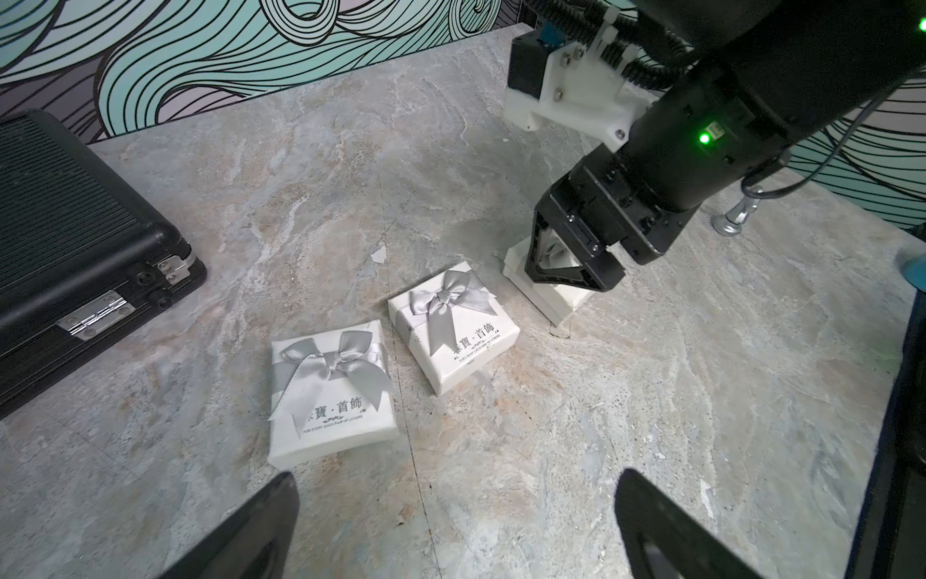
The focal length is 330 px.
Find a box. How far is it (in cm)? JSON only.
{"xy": [483, 332], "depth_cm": 24.1}
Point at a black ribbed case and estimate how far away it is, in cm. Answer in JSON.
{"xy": [91, 246], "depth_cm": 22.0}
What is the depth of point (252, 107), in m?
0.43
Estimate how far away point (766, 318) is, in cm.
32.4
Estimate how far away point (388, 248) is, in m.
0.32
